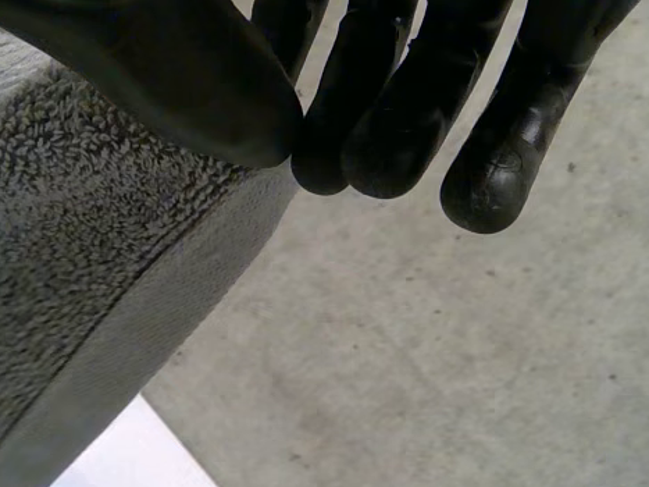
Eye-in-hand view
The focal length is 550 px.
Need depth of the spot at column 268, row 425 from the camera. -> Roughly 0.706 m
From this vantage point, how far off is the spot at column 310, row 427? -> Roughly 0.697 m
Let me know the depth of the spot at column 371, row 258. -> Roughly 0.676 m
